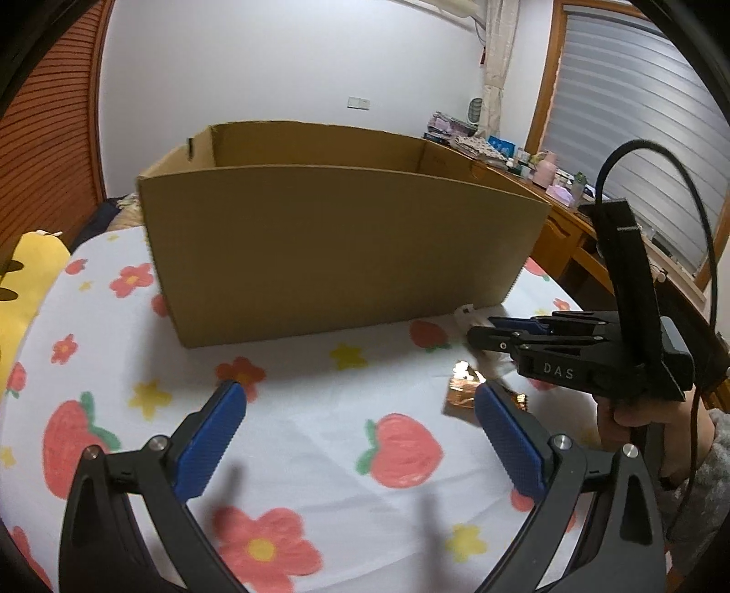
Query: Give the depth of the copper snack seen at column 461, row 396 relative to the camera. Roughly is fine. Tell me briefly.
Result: Looks like 174 millimeters.
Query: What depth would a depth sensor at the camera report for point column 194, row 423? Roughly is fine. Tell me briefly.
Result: 73 millimeters, roughly.
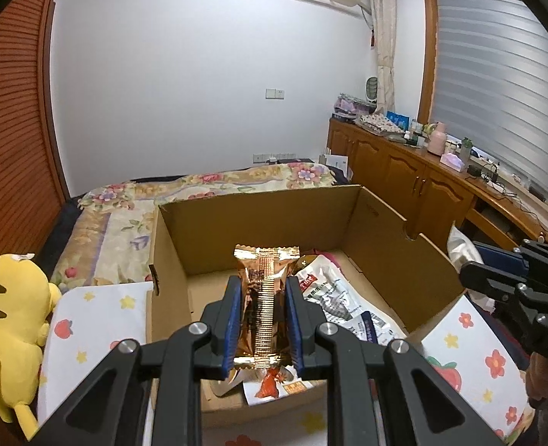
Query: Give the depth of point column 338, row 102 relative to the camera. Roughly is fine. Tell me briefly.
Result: Looks like 1975 millimeters.
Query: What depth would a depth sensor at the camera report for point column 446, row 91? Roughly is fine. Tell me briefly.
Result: 1254 millimeters, roughly.
